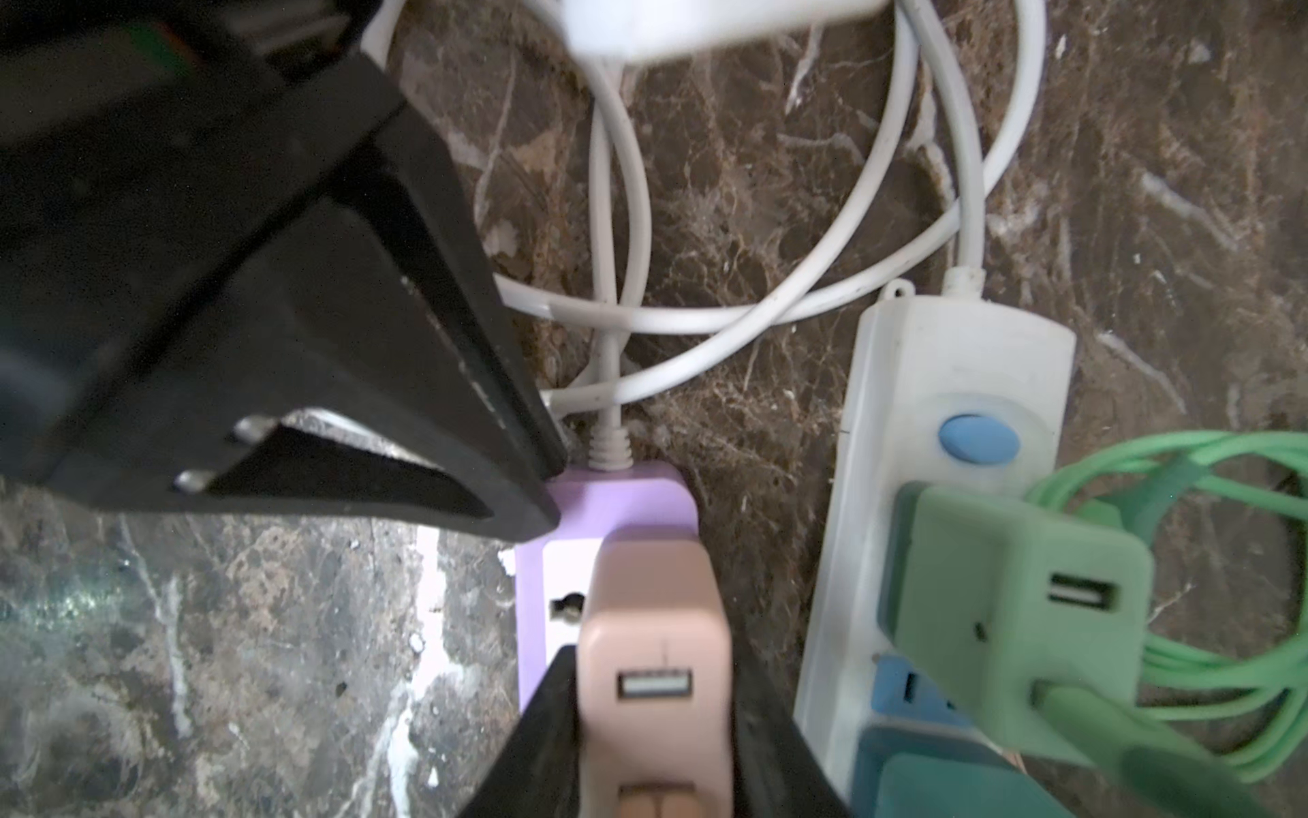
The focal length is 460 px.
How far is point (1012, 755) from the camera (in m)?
0.158
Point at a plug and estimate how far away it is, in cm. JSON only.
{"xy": [1015, 592], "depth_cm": 8.2}
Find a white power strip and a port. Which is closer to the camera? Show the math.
White power strip: at (960, 376), depth ≈ 12.6 cm
Port: at (670, 683), depth ≈ 7.5 cm
Depths: 7.5 < 12.6
Answer: port
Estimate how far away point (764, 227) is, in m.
0.152
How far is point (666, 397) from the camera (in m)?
0.151
